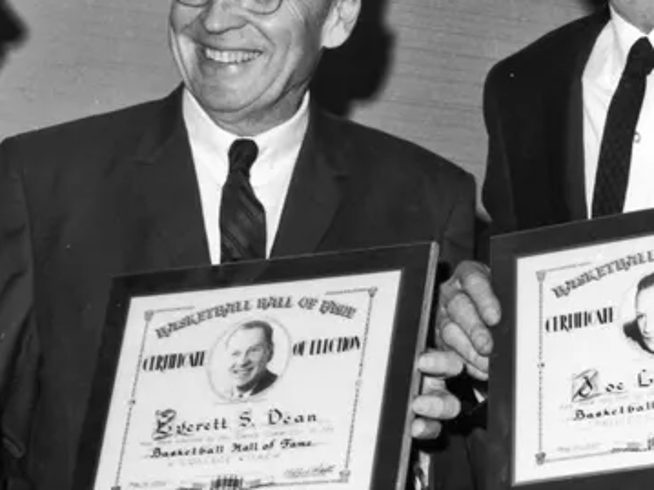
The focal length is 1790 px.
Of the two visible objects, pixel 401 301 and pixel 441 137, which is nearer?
pixel 401 301

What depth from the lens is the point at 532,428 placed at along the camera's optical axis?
214cm

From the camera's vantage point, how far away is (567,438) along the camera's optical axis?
2.11 m

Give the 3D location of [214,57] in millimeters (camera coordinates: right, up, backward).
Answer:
(-167, 278, -2647)

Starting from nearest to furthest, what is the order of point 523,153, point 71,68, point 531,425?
1. point 531,425
2. point 523,153
3. point 71,68

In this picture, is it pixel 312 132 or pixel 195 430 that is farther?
pixel 312 132

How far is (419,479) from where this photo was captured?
2.60 m

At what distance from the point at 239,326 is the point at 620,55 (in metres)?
0.68

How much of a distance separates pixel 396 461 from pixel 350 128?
0.77 meters

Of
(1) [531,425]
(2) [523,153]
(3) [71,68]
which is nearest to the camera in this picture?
(1) [531,425]

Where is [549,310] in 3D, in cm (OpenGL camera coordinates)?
(27, -8, -220)

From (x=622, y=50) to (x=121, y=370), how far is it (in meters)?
0.83

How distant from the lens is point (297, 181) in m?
2.64

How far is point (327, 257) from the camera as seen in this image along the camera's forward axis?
7.61ft

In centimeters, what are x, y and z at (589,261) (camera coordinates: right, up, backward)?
(32, -2, -219)

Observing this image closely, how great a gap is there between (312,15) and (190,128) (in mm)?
252

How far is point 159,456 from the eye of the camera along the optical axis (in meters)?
2.25

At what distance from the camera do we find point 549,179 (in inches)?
97.7

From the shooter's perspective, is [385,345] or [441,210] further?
[441,210]

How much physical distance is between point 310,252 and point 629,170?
48 centimetres

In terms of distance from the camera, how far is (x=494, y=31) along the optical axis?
388 centimetres

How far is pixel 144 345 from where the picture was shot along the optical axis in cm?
235

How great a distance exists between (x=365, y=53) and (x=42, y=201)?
129 cm
